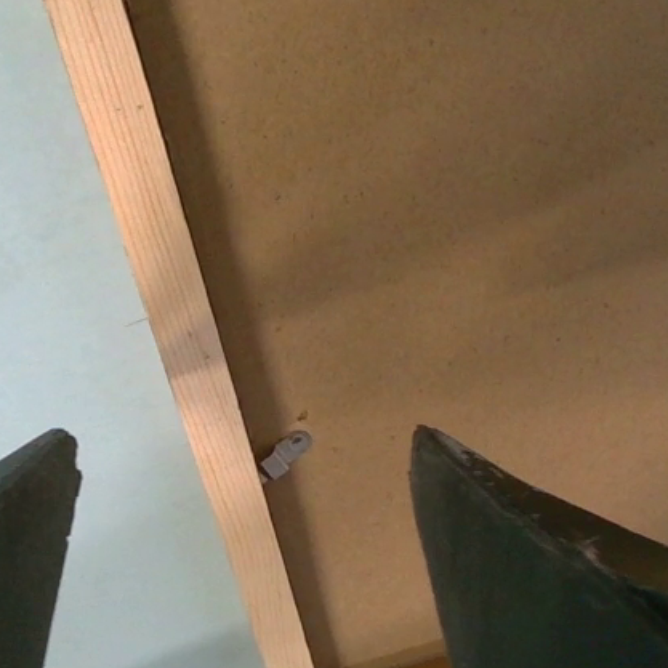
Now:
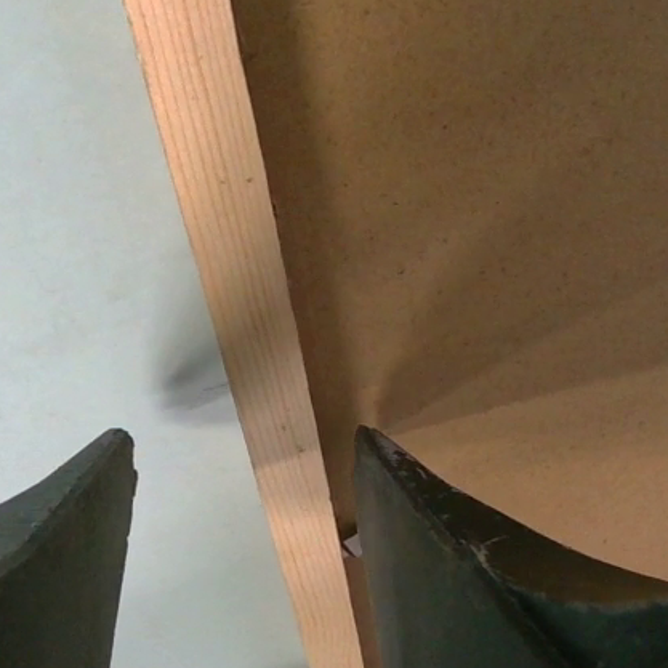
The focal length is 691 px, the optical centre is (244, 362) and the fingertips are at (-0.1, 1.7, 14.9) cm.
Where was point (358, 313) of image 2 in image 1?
[246, 236]
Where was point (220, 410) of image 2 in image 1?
[142, 346]
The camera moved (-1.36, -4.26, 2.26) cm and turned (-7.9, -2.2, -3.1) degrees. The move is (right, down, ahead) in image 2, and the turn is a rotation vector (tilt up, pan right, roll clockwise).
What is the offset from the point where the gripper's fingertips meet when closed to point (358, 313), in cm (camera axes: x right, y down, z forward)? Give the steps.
Match in image 1: (246, 236)
Lens distortion: small
Without the rotation = (246, 236) rotated by (7.9, 2.2, 3.1) degrees = (283, 135)
Shift in y = 135 - 313 = -178 px
Pixels from centre = 135 - 362 = -227 px
Depth = (focal length * move down - pixels from centre * move ahead) / shift = (691 * (-4.26) - (-227) * 2.26) / (-178) = (-2943.66 - (-513.02)) / (-178) = -2430.64 / (-178) = 13.7 cm
Right of the camera = (x - centre x) * depth / focal length = (358 - 244) * 13.7 / 691 = 2.3 cm
Down from the camera = (y - centre y) * depth / focal length = (313 - 362) * 13.7 / 691 = -1.0 cm
From the fingertips = (right, down, depth) - fingertips = (2.3, -1.0, 13.7) - (-0.1, 1.7, 14.9) = (2.4, -2.7, -1.2) cm
Is that point where the fingertips would close? no
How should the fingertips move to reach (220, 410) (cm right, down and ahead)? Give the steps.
Match in image 1: (142, 346)
Lens distortion: small
Without the rotation = (142, 346) rotated by (7.9, 2.2, 3.1) degrees = (171, 245)
Shift in y = 245 - 410 = -165 px
Pixels from centre = 245 - 362 = -117 px
Depth = (focal length * move down - pixels from centre * move ahead) / shift = (691 * (-4.26) - (-117) * 2.26) / (-165) = (-2943.66 - (-264.42)) / (-165) = -2679.24 / (-165) = 16.2 cm
Right of the camera = (x - centre x) * depth / focal length = (220 - 244) * 16.2 / 691 = -0.6 cm
Down from the camera = (y - centre y) * depth / focal length = (410 - 362) * 16.2 / 691 = 1.1 cm
From the fingertips = (right, down, depth) - fingertips = (-0.6, 1.1, 16.2) - (-0.1, 1.7, 14.9) = (-0.5, -0.6, 1.3) cm
Is that point where the fingertips would close? maybe
